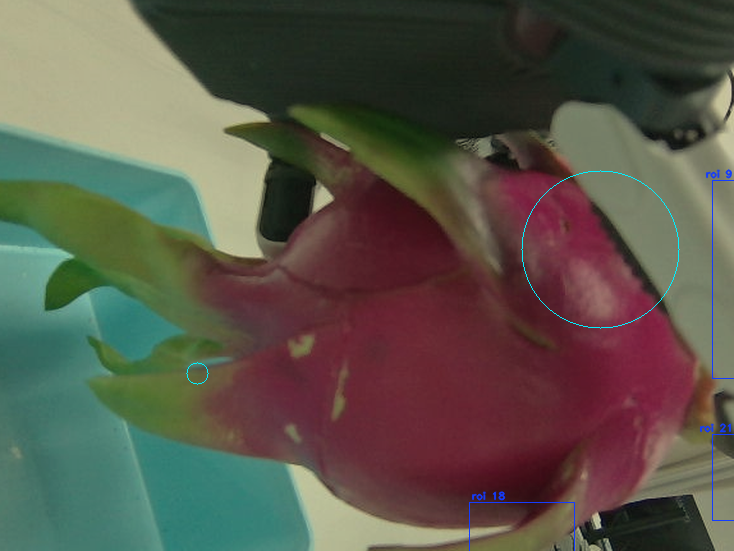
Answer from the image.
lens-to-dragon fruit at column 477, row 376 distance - 0.105m.
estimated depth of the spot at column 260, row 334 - 0.136m.
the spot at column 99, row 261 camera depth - 0.188m.
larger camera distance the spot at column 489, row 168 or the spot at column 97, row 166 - The spot at column 97, row 166.
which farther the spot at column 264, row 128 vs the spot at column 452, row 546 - The spot at column 264, row 128.
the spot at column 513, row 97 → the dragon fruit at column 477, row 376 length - 0.048m.
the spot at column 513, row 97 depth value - 0.097m.
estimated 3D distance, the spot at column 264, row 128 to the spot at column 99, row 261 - 0.076m.
